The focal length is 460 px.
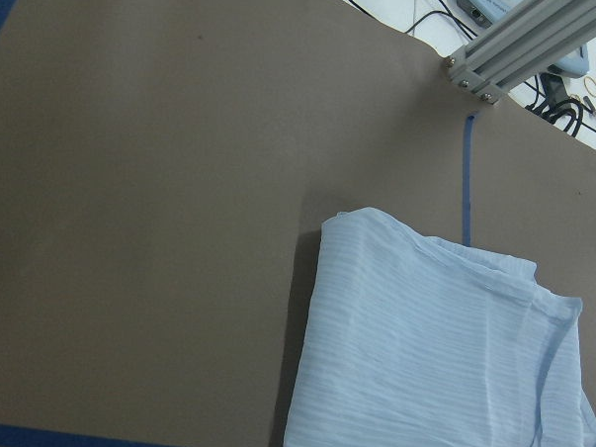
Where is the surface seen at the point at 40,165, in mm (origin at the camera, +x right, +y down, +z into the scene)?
(-151, -34, 269)

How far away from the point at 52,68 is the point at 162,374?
0.660 feet

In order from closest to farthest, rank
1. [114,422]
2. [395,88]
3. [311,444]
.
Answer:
[114,422]
[311,444]
[395,88]

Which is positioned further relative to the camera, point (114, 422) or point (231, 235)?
point (231, 235)

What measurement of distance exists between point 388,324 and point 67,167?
0.249m

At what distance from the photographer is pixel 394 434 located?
0.326 metres

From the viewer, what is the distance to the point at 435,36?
0.681 m

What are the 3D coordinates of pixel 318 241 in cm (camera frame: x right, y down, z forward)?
(1.6, 1.4, 34.7)

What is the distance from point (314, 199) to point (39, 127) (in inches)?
7.54

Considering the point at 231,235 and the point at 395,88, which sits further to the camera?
the point at 395,88

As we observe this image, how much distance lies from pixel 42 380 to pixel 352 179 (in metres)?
0.258

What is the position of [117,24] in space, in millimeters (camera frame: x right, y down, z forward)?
(-125, -138, 320)

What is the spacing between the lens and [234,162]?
332 millimetres

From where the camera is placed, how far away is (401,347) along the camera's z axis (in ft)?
1.162

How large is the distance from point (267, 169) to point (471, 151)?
0.238 metres

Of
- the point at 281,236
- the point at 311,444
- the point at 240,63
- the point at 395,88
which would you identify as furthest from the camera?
the point at 395,88

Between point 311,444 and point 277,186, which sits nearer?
point 311,444

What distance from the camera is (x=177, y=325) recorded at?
0.914ft

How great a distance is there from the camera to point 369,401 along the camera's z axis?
12.85 inches

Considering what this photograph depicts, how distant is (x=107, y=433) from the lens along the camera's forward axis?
0.801ft

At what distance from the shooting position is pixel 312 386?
30.6 cm

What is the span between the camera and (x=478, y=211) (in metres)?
0.447

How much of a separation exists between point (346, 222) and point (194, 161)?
116 mm
